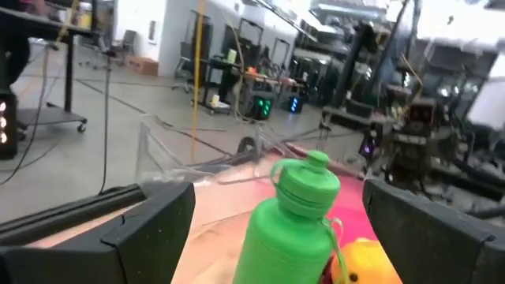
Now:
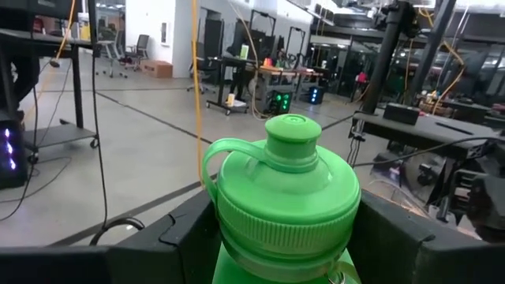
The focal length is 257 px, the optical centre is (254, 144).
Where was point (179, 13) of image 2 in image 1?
[170, 13]
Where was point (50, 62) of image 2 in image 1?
[51, 45]
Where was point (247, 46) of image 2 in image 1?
[234, 51]
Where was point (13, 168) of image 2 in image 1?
[3, 142]
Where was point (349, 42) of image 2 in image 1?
[329, 58]
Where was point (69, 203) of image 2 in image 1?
[59, 178]
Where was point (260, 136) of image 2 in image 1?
[241, 136]
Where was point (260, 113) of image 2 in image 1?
[242, 116]
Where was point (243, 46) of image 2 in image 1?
[231, 50]
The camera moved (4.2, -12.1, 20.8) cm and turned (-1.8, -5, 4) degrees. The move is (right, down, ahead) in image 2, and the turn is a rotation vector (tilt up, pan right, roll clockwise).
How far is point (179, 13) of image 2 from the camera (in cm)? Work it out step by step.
In image 1: (170, 13)
Lens distortion: small
Without the rotation = (170, 13) rotated by (1.8, 5, -4) degrees = (184, 12)
Shift in x = 184 - 179 = 5 px, too small to triangulate
Estimated depth: about 544.1 cm
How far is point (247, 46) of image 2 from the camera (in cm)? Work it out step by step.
In image 1: (234, 51)
Lens distortion: small
Without the rotation = (234, 51) rotated by (1.8, 5, -4) degrees = (250, 43)
Shift in x = 250 - 247 = 3 px, too small to triangulate
Estimated depth: about 413.5 cm
